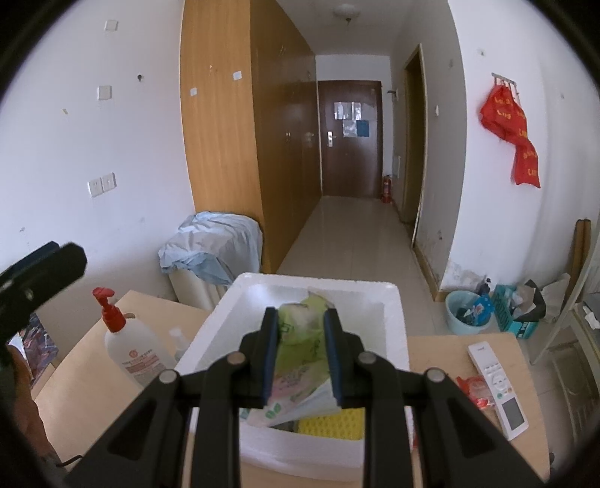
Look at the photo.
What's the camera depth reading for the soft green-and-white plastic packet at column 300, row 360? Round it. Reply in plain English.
I'd say 0.1 meters.
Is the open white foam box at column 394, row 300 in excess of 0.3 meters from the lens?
No.
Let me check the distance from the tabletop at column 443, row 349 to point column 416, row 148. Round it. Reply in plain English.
Around 2.5 meters, point to point.
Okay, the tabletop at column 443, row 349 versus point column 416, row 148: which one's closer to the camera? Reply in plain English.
Looks like the tabletop at column 443, row 349.
